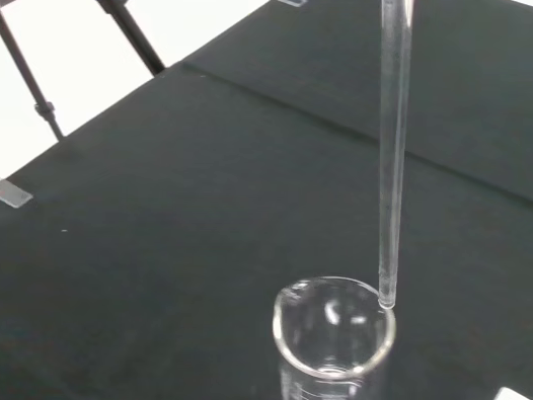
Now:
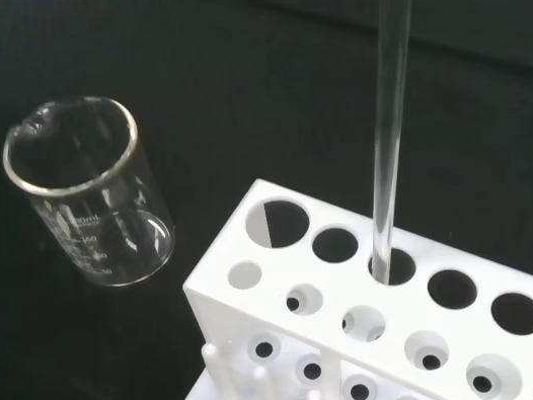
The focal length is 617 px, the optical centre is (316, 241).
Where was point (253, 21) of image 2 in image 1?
[446, 190]
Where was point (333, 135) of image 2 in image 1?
[529, 319]
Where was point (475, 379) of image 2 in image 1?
out of view
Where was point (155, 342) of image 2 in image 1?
out of view
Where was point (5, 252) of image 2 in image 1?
[222, 393]
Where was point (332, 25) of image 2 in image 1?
[522, 204]
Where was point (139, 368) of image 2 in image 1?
out of view
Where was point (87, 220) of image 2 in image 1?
[336, 397]
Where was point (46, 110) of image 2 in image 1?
[305, 284]
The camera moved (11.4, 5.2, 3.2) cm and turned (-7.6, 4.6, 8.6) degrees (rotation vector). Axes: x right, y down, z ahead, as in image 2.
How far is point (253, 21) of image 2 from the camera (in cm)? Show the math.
In image 1: (446, 190)
Lens distortion: small
With the camera's turn undone = (446, 190) rotated by (7.6, -4.6, -8.6) degrees = (382, 92)
Shift in x = 382 - 253 = 129 px
Pixels from centre = 382 - 316 = 66 px
Depth = (focal length * move right - pixels from centre * move ahead) / shift = (617 * 11.4 - 66 * 3.2) / 129 = (7033.8 - 211.2) / 129 = 6822.6 / 129 = 52.9 cm
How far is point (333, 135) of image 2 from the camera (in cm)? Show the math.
In image 1: (529, 319)
Lens distortion: small
With the camera's turn undone = (529, 319) rotated by (7.6, -4.6, -8.6) degrees = (477, 208)
Shift in x = 477 - 333 = 144 px
Pixels from centre = 477 - 316 = 161 px
Depth = (focal length * move right - pixels from centre * move ahead) / shift = (617 * 11.4 - 161 * 3.2) / 144 = (7033.8 - 515.2) / 144 = 6518.6 / 144 = 45.3 cm
